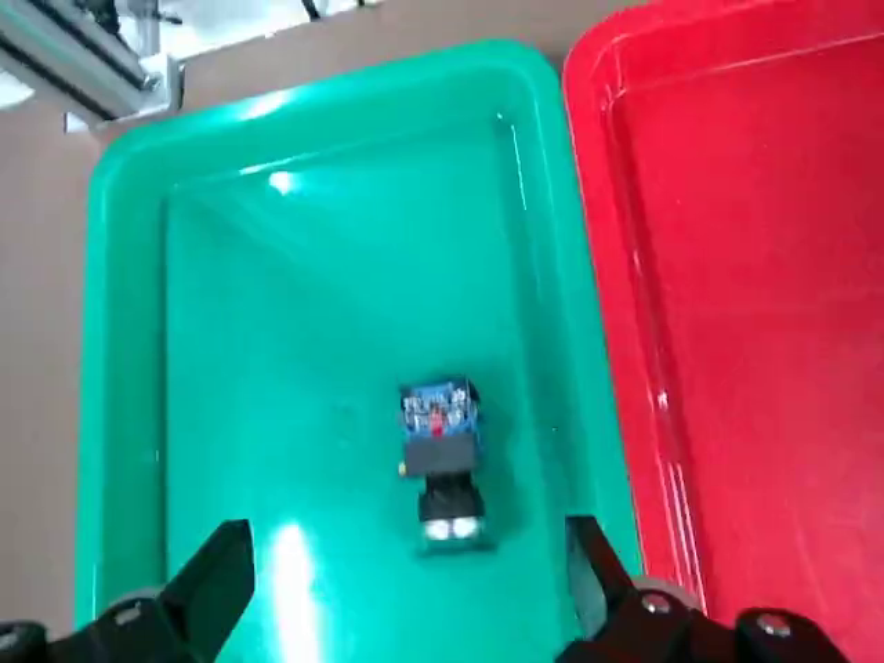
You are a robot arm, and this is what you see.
Prompt: Looking at the image, does the green tray near [126, 347] sit to the right of the end effector?
Options: Yes | No
Response: No

Prompt: In the gripper's own frame, what's the up/down move from the current aim to the green tray near [126, 347]?
Options: down by 3.2 cm | up by 3.2 cm
Response: up by 3.2 cm

Prompt: the depth at the green tray near [126, 347]?
Options: 28.9 cm | 42.9 cm
Response: 28.9 cm

